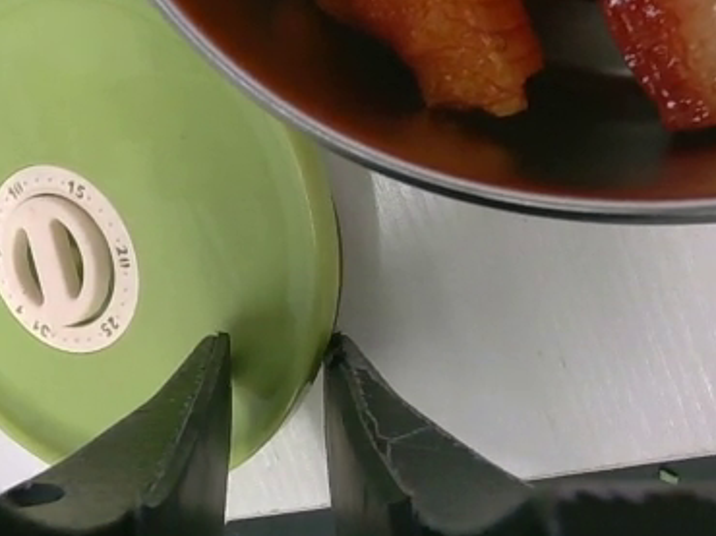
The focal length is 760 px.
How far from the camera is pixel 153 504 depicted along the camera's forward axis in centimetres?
6.7

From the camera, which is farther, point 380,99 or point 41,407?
point 41,407

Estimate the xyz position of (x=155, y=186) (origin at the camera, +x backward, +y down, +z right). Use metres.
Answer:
(-0.149, -0.016, -0.041)

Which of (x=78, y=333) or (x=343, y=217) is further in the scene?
(x=78, y=333)

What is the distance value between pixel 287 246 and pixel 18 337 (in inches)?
3.13

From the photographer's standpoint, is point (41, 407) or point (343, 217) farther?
point (41, 407)

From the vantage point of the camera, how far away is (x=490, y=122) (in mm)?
88

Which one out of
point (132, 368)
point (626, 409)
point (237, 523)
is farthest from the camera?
point (237, 523)

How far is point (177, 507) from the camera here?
6.6cm

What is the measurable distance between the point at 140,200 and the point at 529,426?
0.288 feet

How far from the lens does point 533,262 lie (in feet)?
0.44

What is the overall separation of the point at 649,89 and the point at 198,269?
3.69 inches

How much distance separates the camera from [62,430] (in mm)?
179

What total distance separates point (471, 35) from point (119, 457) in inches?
2.42

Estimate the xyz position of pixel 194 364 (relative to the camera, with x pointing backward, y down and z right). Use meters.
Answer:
(-0.120, 0.016, -0.026)

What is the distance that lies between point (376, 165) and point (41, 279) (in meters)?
0.12

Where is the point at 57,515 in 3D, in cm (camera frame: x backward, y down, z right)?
(-6.3, 2.2, -2.6)

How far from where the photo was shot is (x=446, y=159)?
0.240 feet

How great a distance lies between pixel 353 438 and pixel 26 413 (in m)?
0.12

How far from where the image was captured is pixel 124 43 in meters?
0.14

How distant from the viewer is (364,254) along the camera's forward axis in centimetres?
14.6

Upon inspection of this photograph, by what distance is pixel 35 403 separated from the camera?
18.0 centimetres

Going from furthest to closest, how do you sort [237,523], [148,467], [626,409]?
[237,523]
[626,409]
[148,467]
